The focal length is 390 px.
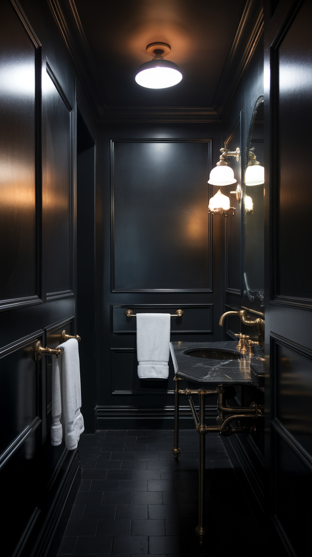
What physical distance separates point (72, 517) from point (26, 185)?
1.63 m

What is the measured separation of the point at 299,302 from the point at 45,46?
1.44 metres

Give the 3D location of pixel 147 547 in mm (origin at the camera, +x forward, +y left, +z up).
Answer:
(1698, 38, -1179)

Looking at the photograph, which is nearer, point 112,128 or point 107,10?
point 107,10

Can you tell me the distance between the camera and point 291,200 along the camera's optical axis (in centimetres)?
114

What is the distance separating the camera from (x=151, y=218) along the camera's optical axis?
3119mm

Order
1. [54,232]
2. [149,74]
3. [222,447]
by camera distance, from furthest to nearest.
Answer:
[222,447], [149,74], [54,232]

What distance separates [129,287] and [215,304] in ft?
2.35

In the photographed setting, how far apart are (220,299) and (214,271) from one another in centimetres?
24

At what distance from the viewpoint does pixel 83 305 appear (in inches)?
120

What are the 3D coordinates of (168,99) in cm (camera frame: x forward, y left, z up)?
(291, -9, 134)

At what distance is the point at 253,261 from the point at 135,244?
1212mm

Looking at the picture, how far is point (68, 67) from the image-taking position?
2.05 m

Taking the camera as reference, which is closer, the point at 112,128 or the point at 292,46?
the point at 292,46

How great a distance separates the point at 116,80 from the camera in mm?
2619

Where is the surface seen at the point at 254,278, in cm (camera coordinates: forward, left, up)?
(214, -55, 0)

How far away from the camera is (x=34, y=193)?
1473 mm

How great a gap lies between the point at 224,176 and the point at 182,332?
1.33m

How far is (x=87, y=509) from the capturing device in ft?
6.57

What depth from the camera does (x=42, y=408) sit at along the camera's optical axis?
1.54 metres

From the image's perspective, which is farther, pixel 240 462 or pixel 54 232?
pixel 240 462

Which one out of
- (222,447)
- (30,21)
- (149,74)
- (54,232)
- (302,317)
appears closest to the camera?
(302,317)

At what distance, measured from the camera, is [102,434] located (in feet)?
9.83
